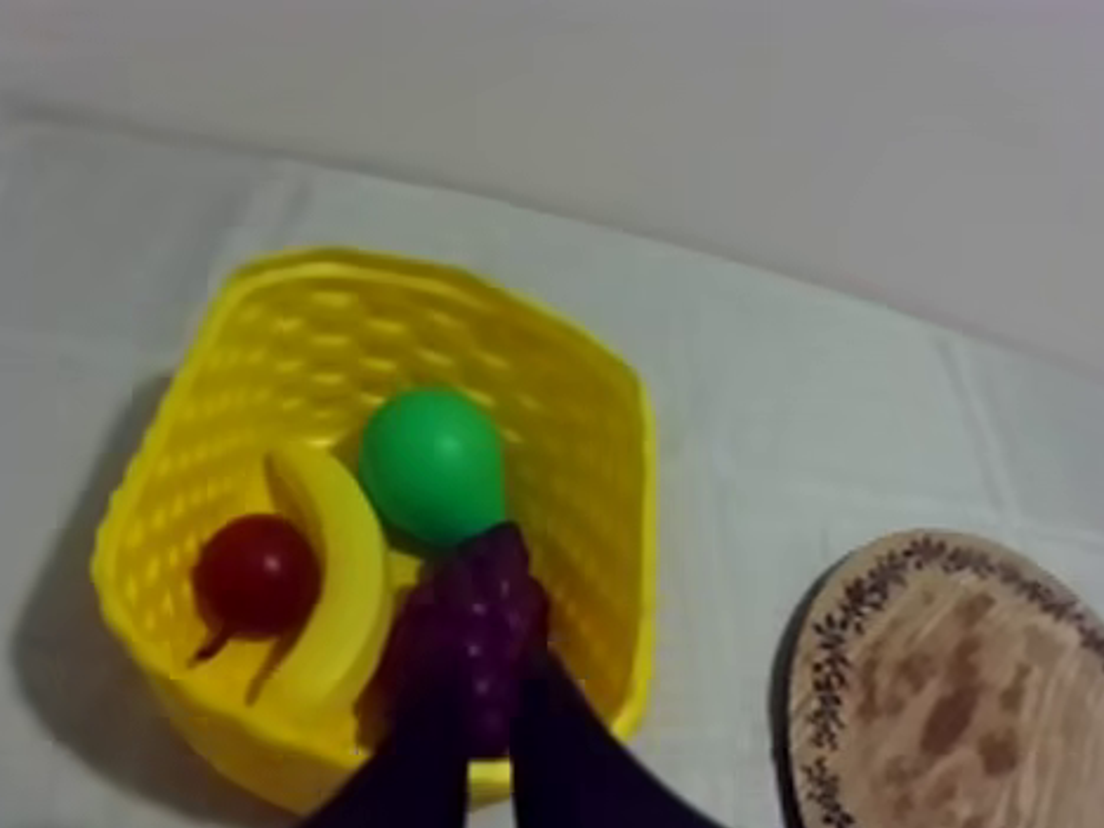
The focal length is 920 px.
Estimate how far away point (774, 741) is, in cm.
39.1
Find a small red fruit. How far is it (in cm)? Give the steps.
Location: (253, 574)
Edges: (197, 597), (315, 557)
Size in the image = sqrt((315 - 197)^2 + (597 - 557)^2) = 125 px
Physical size: about 5.1 cm
Distance from the camera = focal length * physical size / size in the image = 920 * 5.1 / 125 = 37.5 cm
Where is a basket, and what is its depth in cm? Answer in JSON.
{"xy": [343, 329], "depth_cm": 39.7}
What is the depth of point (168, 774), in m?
0.32
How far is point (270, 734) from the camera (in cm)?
23.9
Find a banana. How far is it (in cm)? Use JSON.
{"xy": [319, 675], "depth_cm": 33.4}
